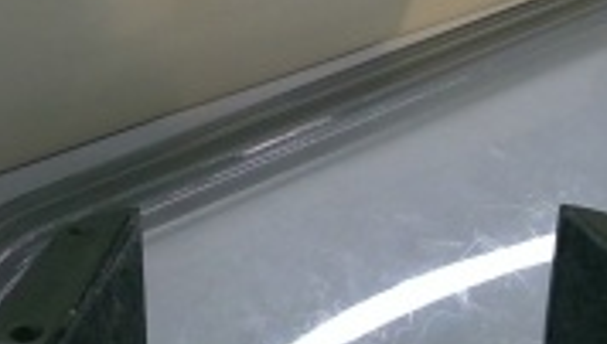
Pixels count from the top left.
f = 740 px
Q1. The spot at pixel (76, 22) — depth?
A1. 4.8 inches

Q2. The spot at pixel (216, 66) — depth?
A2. 5.8 inches

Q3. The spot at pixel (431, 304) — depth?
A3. 5.3 inches

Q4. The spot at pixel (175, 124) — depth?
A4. 6.0 inches

